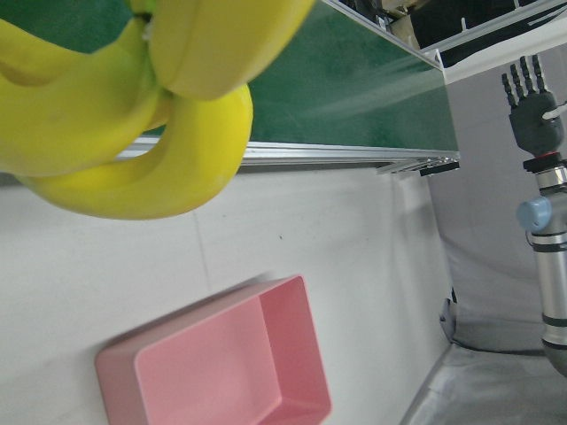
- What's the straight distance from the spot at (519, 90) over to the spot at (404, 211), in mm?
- Approximately 482 millimetres.
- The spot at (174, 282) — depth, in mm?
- Approximately 606 millimetres.
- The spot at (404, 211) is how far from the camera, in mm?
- Approximately 1371 millimetres.
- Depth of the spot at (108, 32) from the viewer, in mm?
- Approximately 351 millimetres.
